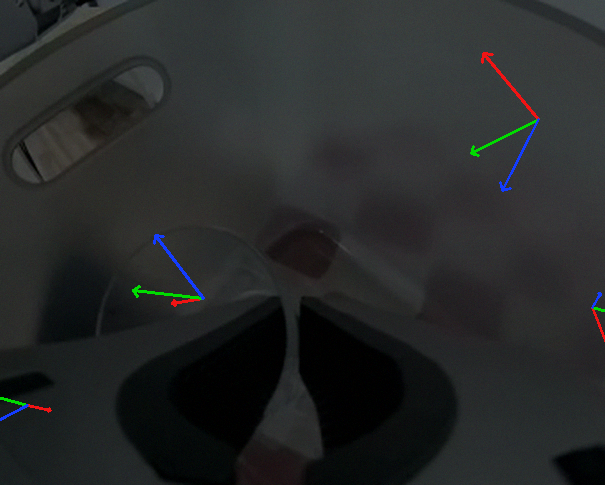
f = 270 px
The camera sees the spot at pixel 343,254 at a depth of 11 in.
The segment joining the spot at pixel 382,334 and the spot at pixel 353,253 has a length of 7 in.
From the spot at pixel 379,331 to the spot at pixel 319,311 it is 1 in.
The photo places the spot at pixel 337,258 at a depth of 11 in.
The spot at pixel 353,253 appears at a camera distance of 11 in.
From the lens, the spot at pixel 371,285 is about 10 in away.
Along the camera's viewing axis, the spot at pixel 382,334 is 3 in out.
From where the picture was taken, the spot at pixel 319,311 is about 4 in away.
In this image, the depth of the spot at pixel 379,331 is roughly 3 in.
